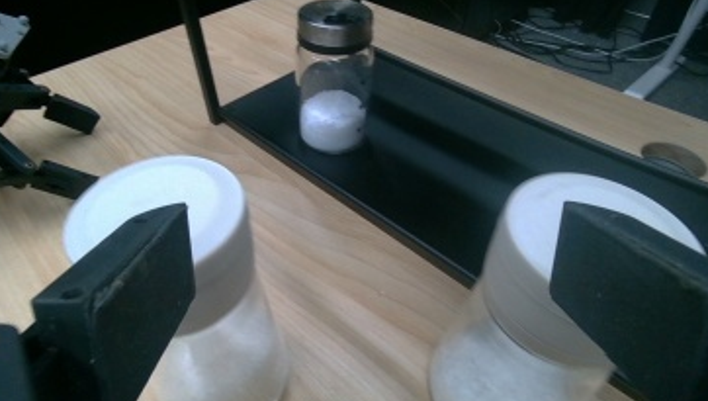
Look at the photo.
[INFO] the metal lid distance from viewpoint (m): 0.27
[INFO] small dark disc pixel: column 669, row 159
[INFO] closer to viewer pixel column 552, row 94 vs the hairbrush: Not visible
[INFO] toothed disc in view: No
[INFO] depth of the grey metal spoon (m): Not in the image
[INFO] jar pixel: column 542, row 280
